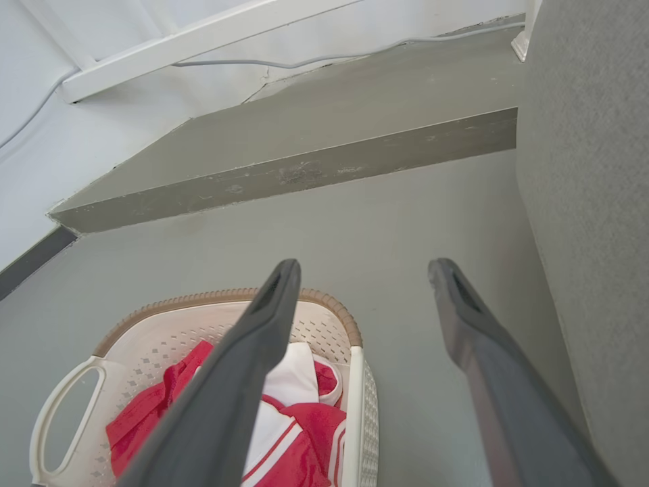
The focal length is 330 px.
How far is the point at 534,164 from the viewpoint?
25.1 cm

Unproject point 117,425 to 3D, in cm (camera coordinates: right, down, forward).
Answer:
(-20.4, 18.0, 34.0)

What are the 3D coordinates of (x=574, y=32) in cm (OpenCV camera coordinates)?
(15.1, -12.8, 18.0)

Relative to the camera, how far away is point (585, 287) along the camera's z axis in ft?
0.584

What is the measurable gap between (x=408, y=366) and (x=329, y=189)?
33.5 centimetres

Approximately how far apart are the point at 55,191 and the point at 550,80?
35.72 inches

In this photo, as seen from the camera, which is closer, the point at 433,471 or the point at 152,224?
the point at 433,471

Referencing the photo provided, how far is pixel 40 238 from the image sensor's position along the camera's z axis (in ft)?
2.534

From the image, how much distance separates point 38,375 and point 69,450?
1.191ft

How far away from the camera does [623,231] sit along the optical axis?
0.138 m

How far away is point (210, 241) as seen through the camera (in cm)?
61.8

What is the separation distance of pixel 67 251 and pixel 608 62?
3.165ft

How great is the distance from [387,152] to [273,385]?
1.254 ft

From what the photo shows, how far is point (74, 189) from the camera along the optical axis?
76.5 centimetres

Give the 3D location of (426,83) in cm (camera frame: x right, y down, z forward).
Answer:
(18.1, -28.1, 55.9)

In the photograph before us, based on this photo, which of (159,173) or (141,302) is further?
(159,173)

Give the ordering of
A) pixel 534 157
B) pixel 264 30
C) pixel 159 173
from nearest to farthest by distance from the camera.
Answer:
1. pixel 534 157
2. pixel 264 30
3. pixel 159 173

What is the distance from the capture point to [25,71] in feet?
2.025

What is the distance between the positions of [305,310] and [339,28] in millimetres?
672

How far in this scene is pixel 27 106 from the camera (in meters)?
0.645

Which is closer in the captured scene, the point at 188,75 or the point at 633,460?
the point at 633,460

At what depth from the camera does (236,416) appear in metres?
0.067

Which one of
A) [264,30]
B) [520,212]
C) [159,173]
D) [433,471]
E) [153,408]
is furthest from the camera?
[159,173]
